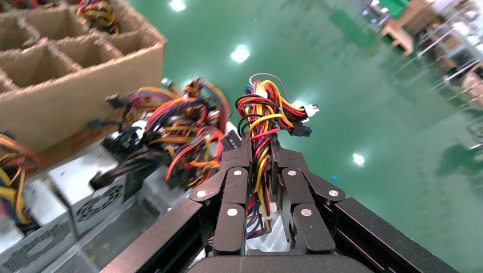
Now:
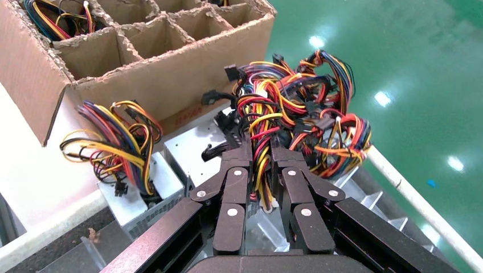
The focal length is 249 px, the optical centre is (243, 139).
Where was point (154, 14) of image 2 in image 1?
[33, 41]
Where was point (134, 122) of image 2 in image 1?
[5, 154]
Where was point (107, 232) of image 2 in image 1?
out of view
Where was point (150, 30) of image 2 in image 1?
[29, 58]
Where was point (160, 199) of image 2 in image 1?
[39, 226]
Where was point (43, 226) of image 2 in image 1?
out of view
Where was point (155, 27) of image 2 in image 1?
[34, 55]
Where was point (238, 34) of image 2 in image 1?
[127, 62]
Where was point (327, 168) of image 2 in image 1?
[199, 179]
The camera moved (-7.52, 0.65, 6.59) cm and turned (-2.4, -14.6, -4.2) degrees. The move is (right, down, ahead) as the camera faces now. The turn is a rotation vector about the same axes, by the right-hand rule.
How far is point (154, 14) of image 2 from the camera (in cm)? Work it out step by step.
Match in image 1: (33, 41)
Lens distortion: small
Without the rotation = (33, 41) rotated by (2.4, 14.6, 4.2) degrees = (128, 34)
Parallax in x = 128 - 154 = -26 px
Pixels from centre = 128 - 243 = -115 px
Depth = (focal length * move right - pixels from centre * move ahead) / parallax = (249 * (-7.52) - (-115) * 6.59) / (-26) = (-1872.48 - (-757.85)) / (-26) = -1114.63 / (-26) = 42.9 cm
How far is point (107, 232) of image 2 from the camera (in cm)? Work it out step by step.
Match in image 1: out of view, so can't triangulate
Estimated depth: about 38.1 cm
